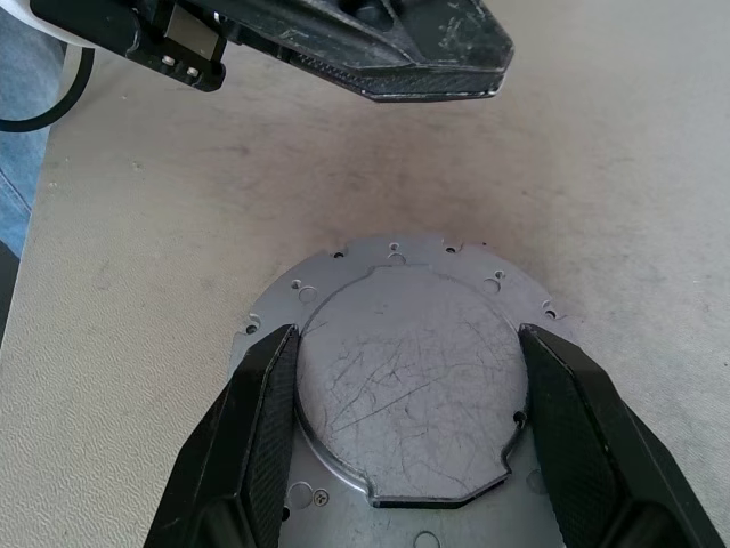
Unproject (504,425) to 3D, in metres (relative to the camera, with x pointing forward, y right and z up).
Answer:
(0.090, 0.029, -0.030)

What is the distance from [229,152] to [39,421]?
121 millimetres

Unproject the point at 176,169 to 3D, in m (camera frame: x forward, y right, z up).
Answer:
(0.189, -0.077, 0.044)

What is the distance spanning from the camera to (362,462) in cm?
8.5

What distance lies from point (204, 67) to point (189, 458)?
96 millimetres

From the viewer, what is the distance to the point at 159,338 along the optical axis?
5.71 inches

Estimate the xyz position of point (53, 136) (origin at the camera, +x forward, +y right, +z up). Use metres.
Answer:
(0.199, -0.136, 0.061)

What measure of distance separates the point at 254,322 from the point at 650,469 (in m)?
0.084

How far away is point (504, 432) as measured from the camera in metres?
0.089

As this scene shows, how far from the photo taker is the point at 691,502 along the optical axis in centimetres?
6.1

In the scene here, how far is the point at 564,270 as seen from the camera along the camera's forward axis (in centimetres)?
15.7

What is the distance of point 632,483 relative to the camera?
6.3cm

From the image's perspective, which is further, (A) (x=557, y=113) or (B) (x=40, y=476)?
(A) (x=557, y=113)

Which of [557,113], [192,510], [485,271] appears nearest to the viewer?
[192,510]

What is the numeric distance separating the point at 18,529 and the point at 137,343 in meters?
0.054

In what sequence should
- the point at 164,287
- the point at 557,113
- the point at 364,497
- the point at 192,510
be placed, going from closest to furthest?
the point at 192,510
the point at 364,497
the point at 164,287
the point at 557,113

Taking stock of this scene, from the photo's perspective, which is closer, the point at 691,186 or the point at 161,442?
the point at 161,442

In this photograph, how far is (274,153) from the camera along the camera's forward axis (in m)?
0.194

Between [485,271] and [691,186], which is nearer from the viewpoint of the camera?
[485,271]

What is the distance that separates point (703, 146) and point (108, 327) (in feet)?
0.798

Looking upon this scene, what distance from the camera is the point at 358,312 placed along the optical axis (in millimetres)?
108

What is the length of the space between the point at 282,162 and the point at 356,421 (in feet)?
0.426

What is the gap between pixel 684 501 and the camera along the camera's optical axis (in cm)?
6.1
